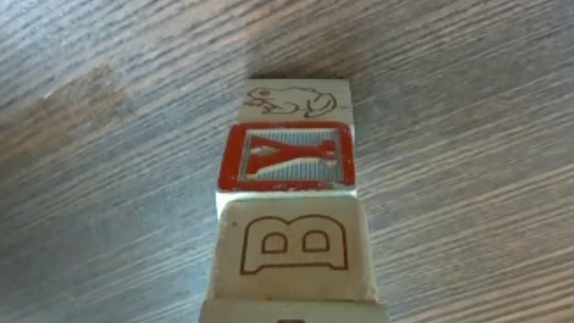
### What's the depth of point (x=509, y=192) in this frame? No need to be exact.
0.19 meters

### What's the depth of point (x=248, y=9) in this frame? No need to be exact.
0.16 meters

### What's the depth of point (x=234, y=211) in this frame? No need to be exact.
0.11 meters

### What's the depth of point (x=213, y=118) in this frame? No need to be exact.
0.18 meters

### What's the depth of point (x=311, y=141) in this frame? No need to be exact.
0.13 meters

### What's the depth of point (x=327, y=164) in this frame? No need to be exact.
0.13 meters

